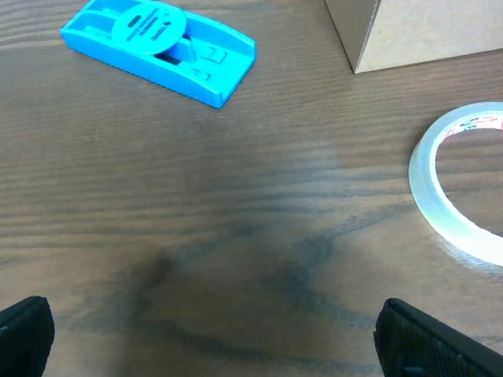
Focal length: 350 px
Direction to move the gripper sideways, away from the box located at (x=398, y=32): left.
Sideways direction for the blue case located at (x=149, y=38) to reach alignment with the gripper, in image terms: right.
